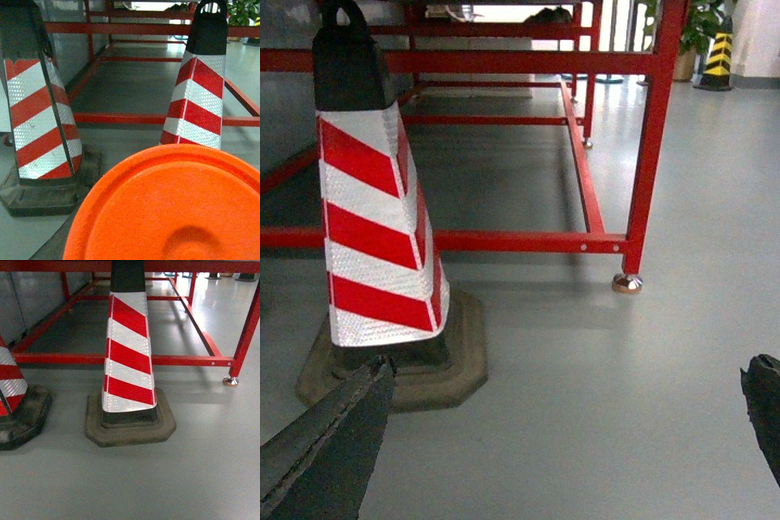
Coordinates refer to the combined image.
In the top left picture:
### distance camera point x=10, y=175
approximately 833 millimeters

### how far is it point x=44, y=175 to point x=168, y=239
approximately 751 millimeters

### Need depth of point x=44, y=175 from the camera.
approximately 757 millimeters

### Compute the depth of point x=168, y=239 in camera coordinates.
approximately 82 millimeters

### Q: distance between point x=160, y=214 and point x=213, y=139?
approximately 719 millimeters

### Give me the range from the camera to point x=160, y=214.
approximately 86 millimeters

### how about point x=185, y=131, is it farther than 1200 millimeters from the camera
nope

